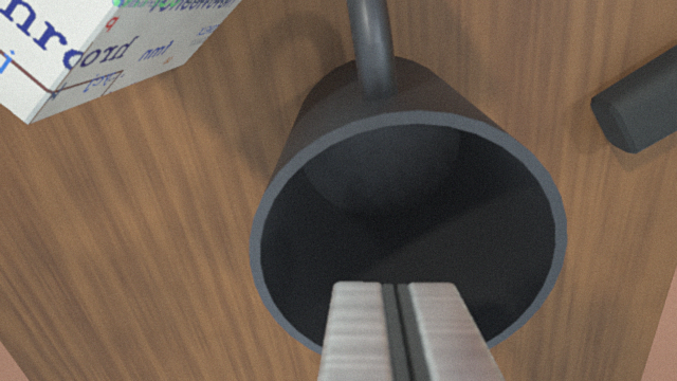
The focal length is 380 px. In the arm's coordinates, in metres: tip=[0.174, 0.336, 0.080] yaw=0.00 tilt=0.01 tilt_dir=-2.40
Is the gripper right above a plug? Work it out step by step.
Plug: pixel (640, 105)
Spot straight below the gripper: (364, 120)
Offset right in the picture ≈ 0.116 m
Offset up in the picture ≈ 0.013 m
Picture right, in the arm's axes = (cos(yaw), sin(yaw)) = (cos(0.00), sin(0.00)) = (1.000, 0.000)
Picture up, in the arm's axes = (-sin(yaw), cos(yaw)) = (0.000, 1.000)
Move = offset right × picture right + offset up × picture up = 0.116 × (1.000, 0.000) + 0.013 × (0.000, 1.000) = (0.116, 0.013) m
Goal = tip + move = (0.174, 0.336) + (0.116, 0.013) = (0.290, 0.349) m
Distance to move = √(0.116² + 0.013²) = 0.117 m
Lined up (within 0.02 m)? 0.117 ≥ 0.02, so no
